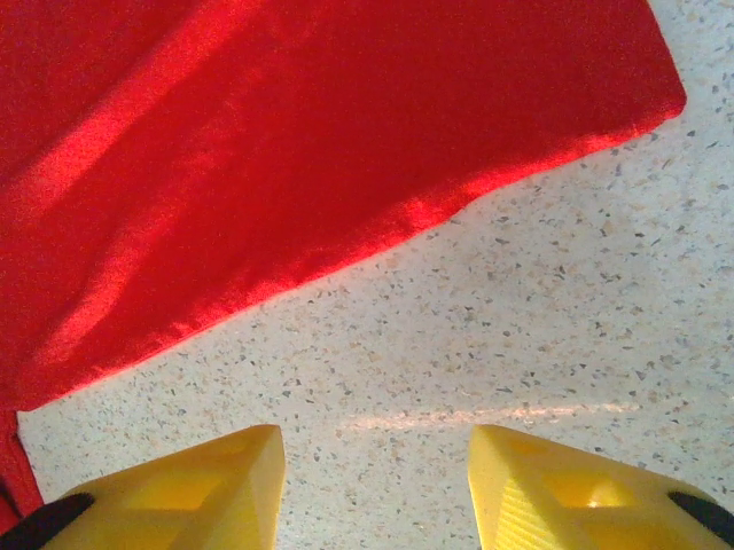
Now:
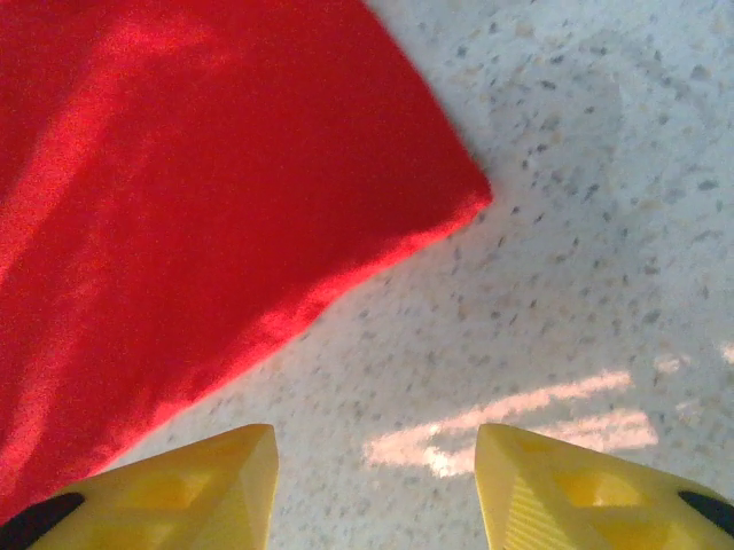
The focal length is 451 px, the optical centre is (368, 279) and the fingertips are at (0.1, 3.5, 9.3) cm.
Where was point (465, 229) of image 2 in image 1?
[635, 145]
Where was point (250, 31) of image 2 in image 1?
out of view
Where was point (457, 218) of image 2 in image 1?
[640, 126]
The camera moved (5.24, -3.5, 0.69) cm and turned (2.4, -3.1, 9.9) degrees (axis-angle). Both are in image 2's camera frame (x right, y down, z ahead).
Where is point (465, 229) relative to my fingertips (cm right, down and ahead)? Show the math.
Match in image 1: (635, 145)
Lens distortion: small
Corrected for the turn = (635, 145) rotated by (-2.4, 3.1, -9.9) degrees = (639, 115)
Parallax in x = 639 - 465 = 174 px
Pixels from centre = 639 - 368 = 271 px
Depth = (focal length * move right - pixels from centre * move ahead) / parallax = (451 * 5.24 - 271 * 0.69) / 174 = (2363.24 - 186.99) / 174 = 2176.25 / 174 = 12.5 cm
Right of the camera = (x - centre x) * depth / focal length = (465 - 368) * 12.5 / 451 = 2.7 cm
Down from the camera = (y - centre y) * depth / focal length = (229 - 279) * 12.5 / 451 = -1.4 cm
From the fingertips = (right, down, depth) - fingertips = (2.7, -1.4, 12.5) - (0.1, 3.5, 9.3) = (2.6, -4.9, 3.2) cm
Would the fingertips close on that exact spot? no
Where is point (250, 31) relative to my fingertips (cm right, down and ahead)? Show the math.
Match in image 1: out of view, so can't triangulate
Depth by eye ~ 12.5 cm
Right of the camera = (x - centre x) * depth / focal length = (250 - 368) * 12.5 / 451 = -3.3 cm
Down from the camera = (y - centre y) * depth / focal length = (31 - 279) * 12.5 / 451 = -6.9 cm
From the fingertips = (right, down, depth) - fingertips = (-3.3, -6.9, 12.5) - (0.1, 3.5, 9.3) = (-3.4, -10.4, 3.2) cm
Would the fingertips close on that exact spot? no
